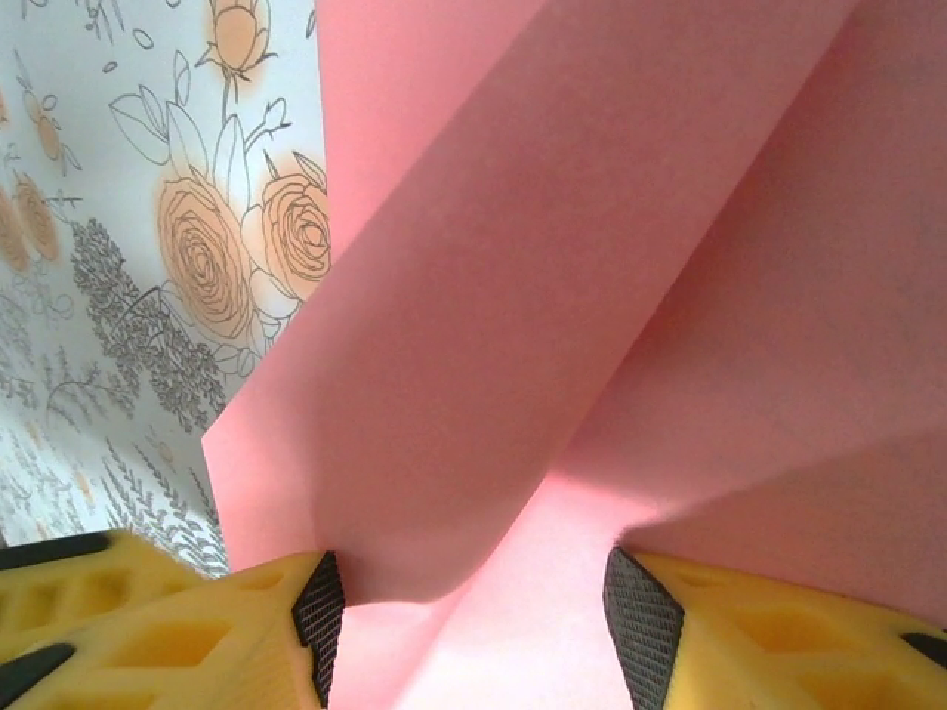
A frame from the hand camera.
the pink paper seen at (573, 161) from fingertips, gripper axes (cm; use signs: + is right and down and forward):
[+1.0, -6.4, -0.1]
